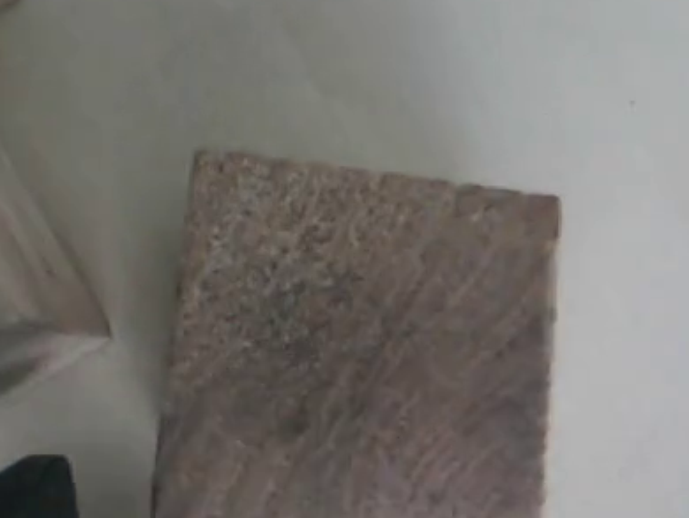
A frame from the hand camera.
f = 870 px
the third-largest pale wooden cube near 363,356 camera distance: 11cm
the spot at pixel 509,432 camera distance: 11cm
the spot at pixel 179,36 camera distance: 16cm
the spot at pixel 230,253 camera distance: 11cm
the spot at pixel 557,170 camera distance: 17cm
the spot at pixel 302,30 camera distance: 17cm
